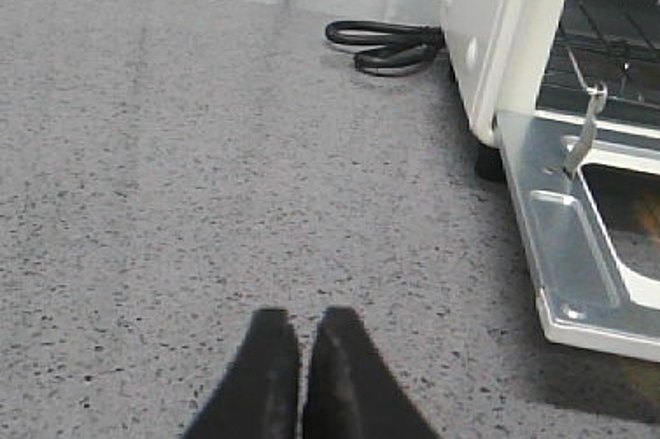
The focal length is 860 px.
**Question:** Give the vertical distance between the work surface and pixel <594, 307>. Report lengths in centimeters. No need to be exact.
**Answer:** 4 cm

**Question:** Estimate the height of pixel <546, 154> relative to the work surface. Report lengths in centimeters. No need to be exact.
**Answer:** 4 cm

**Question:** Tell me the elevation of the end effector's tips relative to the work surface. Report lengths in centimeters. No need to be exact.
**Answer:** 10 cm

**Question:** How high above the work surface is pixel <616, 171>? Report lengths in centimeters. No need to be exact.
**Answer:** 3 cm

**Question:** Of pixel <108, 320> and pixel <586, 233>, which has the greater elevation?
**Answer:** Pixel <586, 233>

